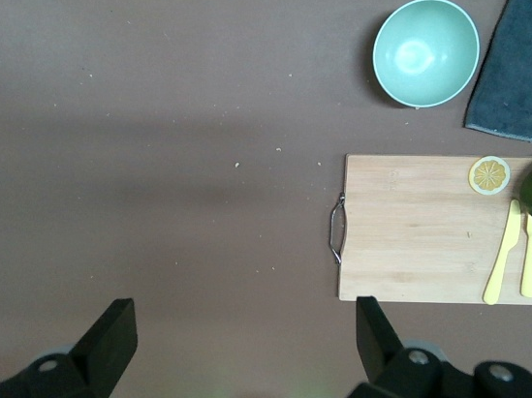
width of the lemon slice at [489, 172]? Approx. 5.7 centimetres.
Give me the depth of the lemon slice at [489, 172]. Approx. 54.2 centimetres.
